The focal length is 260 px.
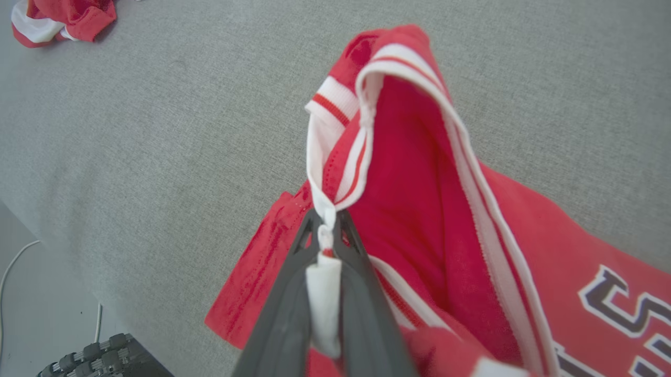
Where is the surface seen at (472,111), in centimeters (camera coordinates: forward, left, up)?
(16.2, -8.7, 6.1)

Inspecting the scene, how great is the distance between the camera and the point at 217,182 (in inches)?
7.36

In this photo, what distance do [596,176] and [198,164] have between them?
25.9cm

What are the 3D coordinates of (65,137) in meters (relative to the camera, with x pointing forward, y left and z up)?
(0.241, 0.268, 0.069)

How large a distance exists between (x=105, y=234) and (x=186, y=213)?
88mm

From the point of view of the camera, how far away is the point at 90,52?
0.258 meters

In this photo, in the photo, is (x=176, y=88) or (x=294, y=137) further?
(x=176, y=88)

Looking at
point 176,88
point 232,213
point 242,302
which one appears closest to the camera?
point 242,302

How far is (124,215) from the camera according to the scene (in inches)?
8.12

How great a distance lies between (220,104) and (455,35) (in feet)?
0.595

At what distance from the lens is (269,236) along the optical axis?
0.547ft

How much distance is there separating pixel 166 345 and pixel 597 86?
0.341 meters

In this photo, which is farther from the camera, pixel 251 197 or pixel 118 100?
pixel 118 100

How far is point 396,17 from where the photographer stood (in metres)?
0.192

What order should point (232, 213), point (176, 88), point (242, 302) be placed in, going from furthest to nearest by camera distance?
point (176, 88)
point (232, 213)
point (242, 302)

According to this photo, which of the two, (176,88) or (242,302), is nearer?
(242,302)

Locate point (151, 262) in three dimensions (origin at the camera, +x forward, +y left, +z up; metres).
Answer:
(0.193, 0.141, -0.042)

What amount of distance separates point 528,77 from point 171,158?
262mm

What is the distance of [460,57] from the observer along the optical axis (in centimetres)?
17.4

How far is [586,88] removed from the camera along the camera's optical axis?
154 mm

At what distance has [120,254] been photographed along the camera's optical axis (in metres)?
0.203

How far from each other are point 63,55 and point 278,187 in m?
0.327

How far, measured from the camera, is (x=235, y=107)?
0.643 ft
